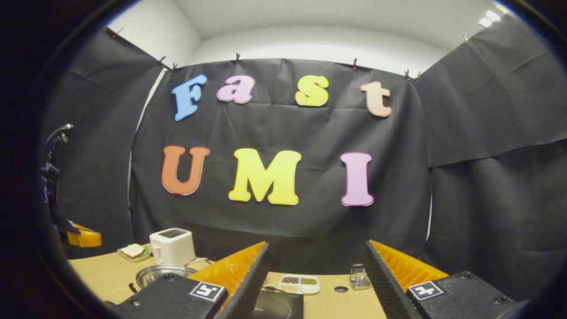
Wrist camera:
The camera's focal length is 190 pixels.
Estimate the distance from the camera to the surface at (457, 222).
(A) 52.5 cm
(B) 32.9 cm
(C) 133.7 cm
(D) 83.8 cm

A

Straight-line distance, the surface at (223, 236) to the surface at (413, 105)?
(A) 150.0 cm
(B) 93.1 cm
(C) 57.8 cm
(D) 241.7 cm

A

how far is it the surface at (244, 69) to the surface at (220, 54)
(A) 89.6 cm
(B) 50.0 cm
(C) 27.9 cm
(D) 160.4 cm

B

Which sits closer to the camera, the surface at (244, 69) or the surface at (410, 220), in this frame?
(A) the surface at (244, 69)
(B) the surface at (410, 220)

B

